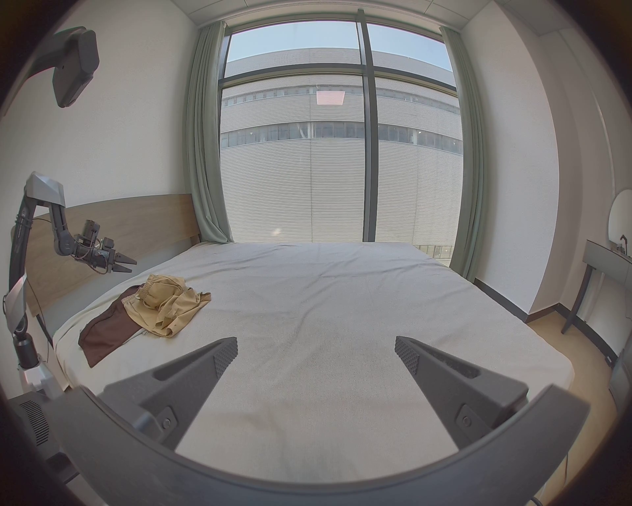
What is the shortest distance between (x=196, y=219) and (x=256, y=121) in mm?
1078

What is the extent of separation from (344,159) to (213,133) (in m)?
1.181

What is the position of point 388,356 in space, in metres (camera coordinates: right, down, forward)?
(0.180, 0.253, 0.363)

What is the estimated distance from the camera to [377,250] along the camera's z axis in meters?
1.194

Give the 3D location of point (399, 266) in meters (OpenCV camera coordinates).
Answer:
(0.473, 0.074, 0.907)

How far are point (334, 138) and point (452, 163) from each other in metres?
1.139

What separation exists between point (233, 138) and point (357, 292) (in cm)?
167.1

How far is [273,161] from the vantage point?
4.579 feet

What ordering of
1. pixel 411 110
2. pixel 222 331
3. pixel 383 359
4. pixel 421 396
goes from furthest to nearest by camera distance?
pixel 411 110
pixel 222 331
pixel 383 359
pixel 421 396

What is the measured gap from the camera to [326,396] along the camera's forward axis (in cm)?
28.0

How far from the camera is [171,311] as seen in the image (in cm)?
43.6

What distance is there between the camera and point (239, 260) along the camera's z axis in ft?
3.373

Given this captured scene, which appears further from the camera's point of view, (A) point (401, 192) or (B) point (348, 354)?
(A) point (401, 192)

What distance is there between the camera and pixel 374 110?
3.659ft

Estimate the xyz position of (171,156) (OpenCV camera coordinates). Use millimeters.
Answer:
(-1233, -827, 1070)

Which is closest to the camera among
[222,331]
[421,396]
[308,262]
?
[421,396]

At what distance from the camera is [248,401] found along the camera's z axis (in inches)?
10.40

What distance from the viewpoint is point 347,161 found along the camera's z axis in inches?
55.10

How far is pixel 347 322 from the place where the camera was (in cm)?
49.9

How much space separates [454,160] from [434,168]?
25.6 cm

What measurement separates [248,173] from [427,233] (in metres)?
1.765

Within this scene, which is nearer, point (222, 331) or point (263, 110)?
point (222, 331)
